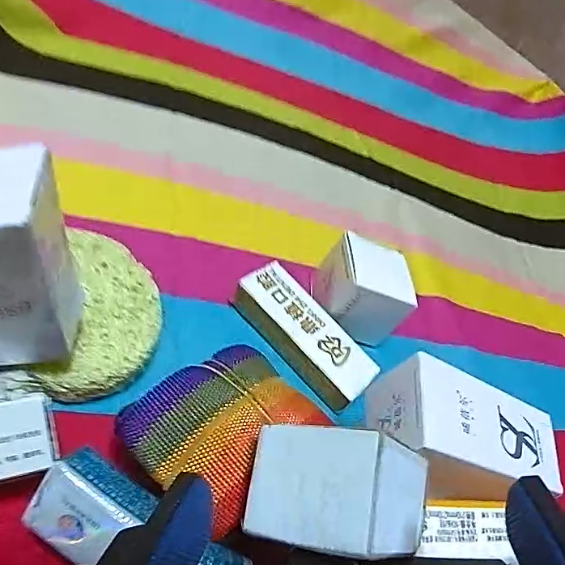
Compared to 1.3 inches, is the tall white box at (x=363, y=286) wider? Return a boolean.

True

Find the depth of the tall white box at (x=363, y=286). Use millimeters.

Maybe 246 millimeters.

